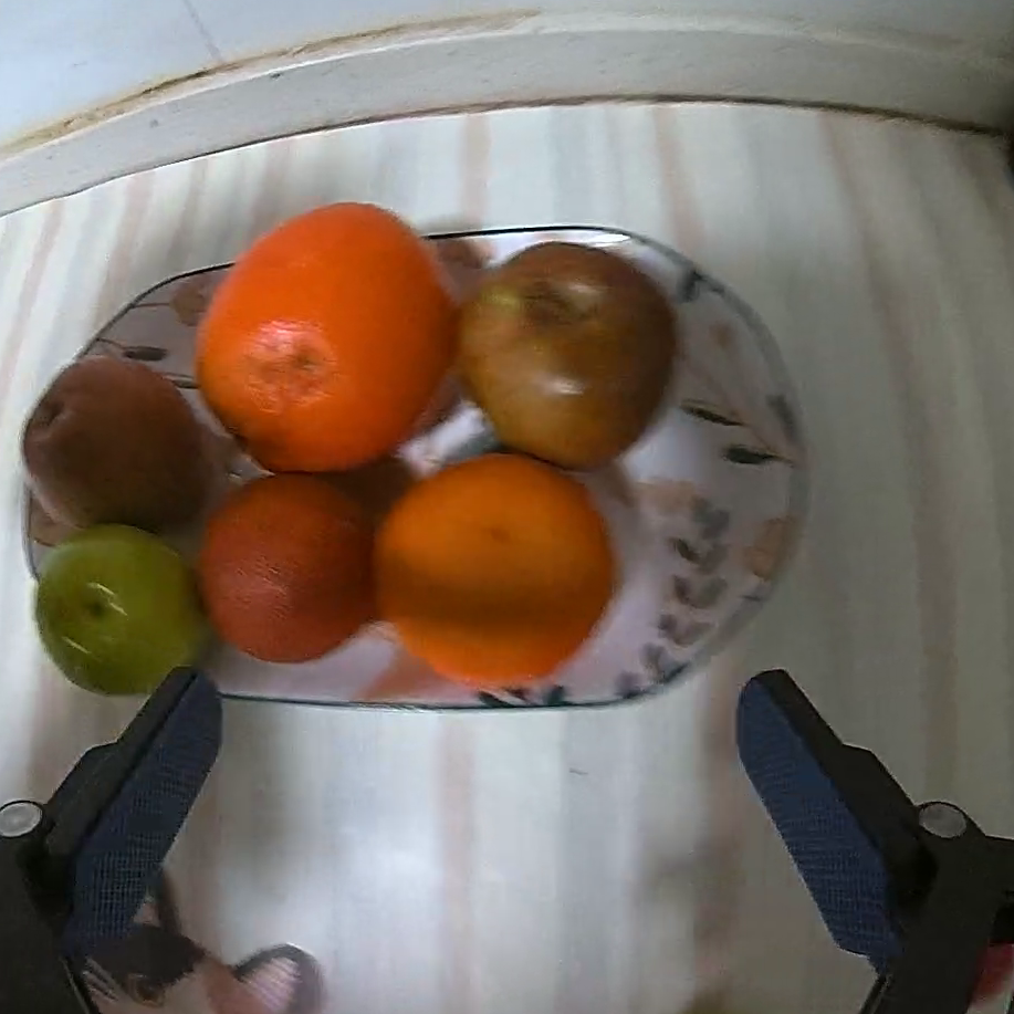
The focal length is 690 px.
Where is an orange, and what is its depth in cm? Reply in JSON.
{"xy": [330, 326], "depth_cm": 17.3}
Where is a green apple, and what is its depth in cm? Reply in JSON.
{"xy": [115, 606], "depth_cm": 16.6}
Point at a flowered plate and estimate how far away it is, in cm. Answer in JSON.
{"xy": [699, 507], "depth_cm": 20.9}
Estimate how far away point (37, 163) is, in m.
0.286
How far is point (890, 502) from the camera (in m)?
0.209
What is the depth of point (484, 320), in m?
0.182
